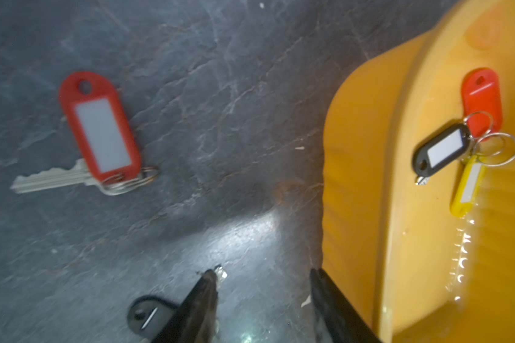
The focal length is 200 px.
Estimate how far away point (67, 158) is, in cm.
9.5
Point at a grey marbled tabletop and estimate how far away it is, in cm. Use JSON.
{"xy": [226, 88], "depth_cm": 10.5}
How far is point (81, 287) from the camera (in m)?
0.107
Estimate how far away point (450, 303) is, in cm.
18.3
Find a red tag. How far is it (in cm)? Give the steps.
Location: (483, 101)
Edge pixels: (477, 68), (485, 132)
Size in pixels = sqrt((485 - 477)^2 + (132 - 68)^2) = 64 px
Physical size: about 4.2 cm
Distance = focal length * physical size / size in pixels = 200 * 4.2 / 64 = 13.1 cm
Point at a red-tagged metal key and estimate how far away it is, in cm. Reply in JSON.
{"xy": [99, 136], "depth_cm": 9.4}
